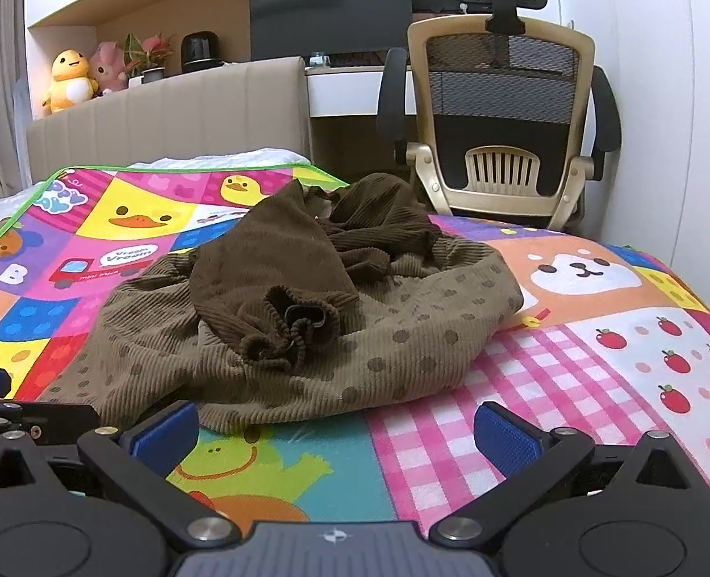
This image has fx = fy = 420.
Operator: Check whether the camera can see an office chair. Reply YES or NO.
Robot: YES
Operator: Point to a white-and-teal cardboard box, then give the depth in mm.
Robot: I don't see any white-and-teal cardboard box in this image.
Operator: camera-to-padded beige headboard at column 165, row 113 minus camera-to-surface at column 407, row 379, in mm?
Robot: The gap is 1148mm.
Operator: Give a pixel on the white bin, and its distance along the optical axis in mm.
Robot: This photo doesn't show any white bin.
